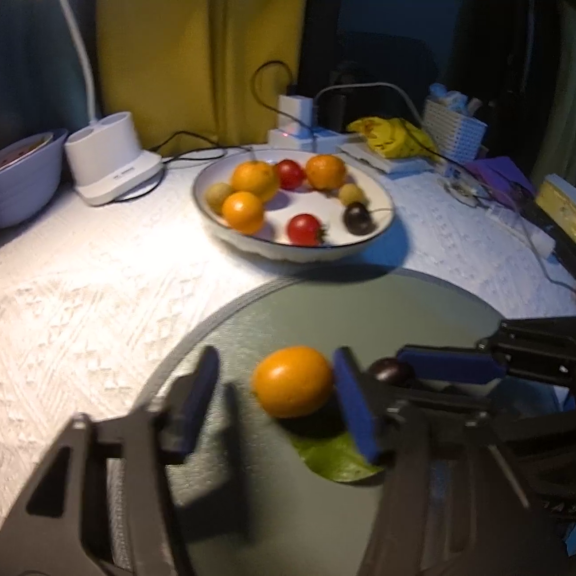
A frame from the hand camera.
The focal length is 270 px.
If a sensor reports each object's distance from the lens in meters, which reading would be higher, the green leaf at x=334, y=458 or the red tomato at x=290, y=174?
The red tomato

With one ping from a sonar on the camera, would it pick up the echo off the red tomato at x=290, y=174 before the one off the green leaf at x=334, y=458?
No

